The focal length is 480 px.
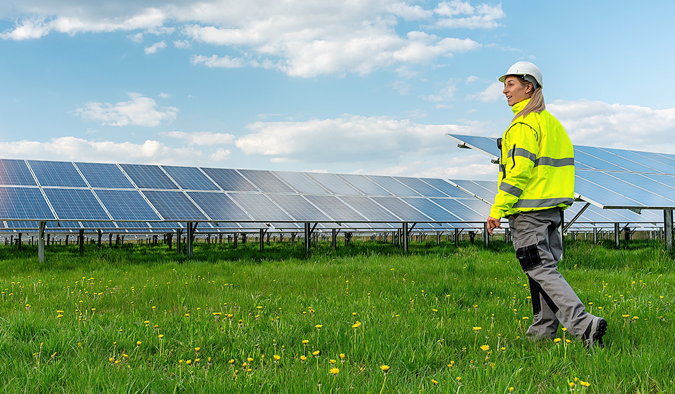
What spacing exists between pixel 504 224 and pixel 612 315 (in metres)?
22.4

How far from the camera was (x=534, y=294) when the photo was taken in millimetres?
3922

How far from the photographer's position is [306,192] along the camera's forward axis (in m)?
15.4

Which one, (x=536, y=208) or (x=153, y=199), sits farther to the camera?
(x=153, y=199)

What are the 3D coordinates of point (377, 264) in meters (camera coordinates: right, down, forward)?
(0.75, 1.27, 8.98)

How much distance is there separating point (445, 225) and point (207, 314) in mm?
17216

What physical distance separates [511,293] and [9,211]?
10.1m

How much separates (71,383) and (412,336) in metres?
2.31

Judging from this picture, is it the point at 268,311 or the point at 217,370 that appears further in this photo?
the point at 268,311

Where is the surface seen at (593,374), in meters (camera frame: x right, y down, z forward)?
(1.57, 1.09, 2.93)

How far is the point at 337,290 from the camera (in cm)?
596

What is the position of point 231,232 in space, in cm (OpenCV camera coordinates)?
(-544, 181, 2444)

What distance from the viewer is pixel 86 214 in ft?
35.2

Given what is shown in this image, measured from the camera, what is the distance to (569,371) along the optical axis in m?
3.00

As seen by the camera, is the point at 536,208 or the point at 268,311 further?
the point at 268,311

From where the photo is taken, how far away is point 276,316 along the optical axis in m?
4.50

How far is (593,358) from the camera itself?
10.2ft

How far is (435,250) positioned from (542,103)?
32.0ft

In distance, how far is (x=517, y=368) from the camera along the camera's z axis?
2986 millimetres

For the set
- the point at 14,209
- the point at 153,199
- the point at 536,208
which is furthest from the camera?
the point at 153,199

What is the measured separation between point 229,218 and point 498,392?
9.72 m

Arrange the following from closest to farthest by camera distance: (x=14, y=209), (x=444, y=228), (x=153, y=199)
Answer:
(x=14, y=209), (x=153, y=199), (x=444, y=228)

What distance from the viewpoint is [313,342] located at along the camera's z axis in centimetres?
367
